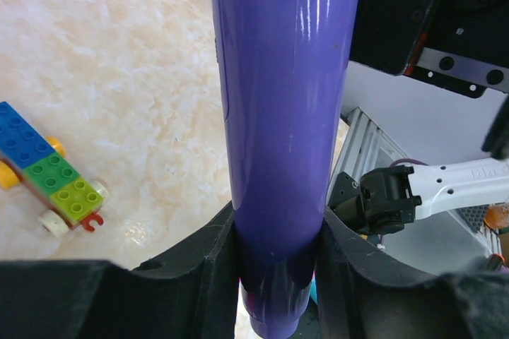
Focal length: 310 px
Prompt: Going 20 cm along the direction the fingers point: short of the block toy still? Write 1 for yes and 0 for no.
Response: 0

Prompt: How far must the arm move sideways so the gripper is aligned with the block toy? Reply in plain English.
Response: 22.3 cm to the left, approximately.

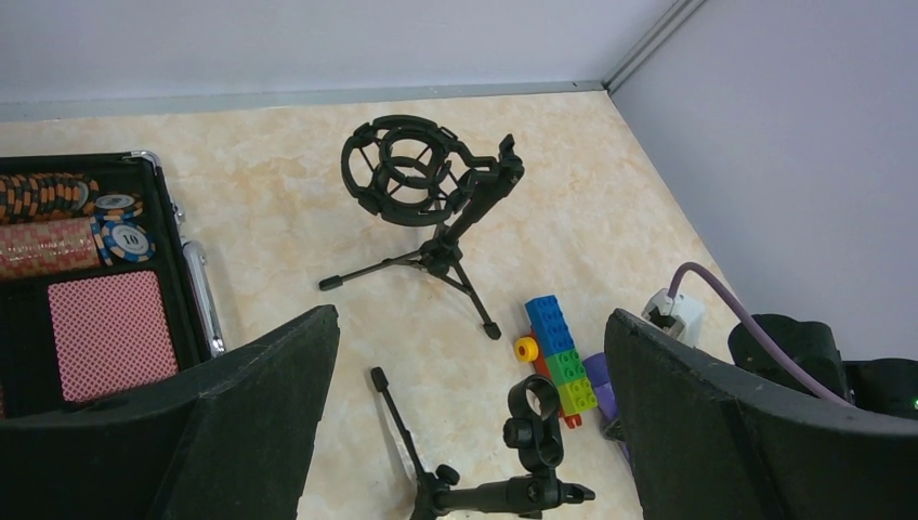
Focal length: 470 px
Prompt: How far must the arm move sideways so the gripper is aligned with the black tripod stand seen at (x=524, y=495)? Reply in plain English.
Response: 3.5 cm to the right, approximately.

